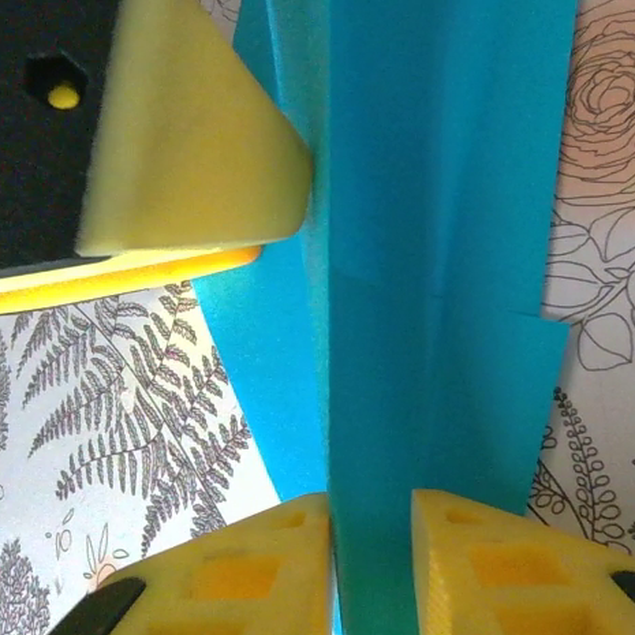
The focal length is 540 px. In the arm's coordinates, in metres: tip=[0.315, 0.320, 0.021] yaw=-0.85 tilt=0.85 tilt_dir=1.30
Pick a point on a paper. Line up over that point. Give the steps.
Paper: at (433, 191)
Going straight down, the gripper lands at: (375, 516)
Offset right in the image: about 0.018 m
Offset up in the image: about 0.055 m
Image right, in the arm's axes = (cos(yaw), sin(yaw)) = (cos(-0.85), sin(-0.85)) = (0.660, -0.751)
Image up, in the arm's axes = (-sin(yaw), cos(yaw)) = (0.751, 0.660)
Move = offset right * image right + offset up * image up = 0.018 * (0.660, -0.751) + 0.055 * (0.751, 0.660) = (0.053, 0.023) m
New position = tip + move = (0.315, 0.320) + (0.053, 0.023) = (0.368, 0.343) m
Length of the move = sqrt(0.053^2 + 0.023^2) = 0.058 m
Lined up before moving (within 0.02 m)? 0.058 >= 0.02, so no
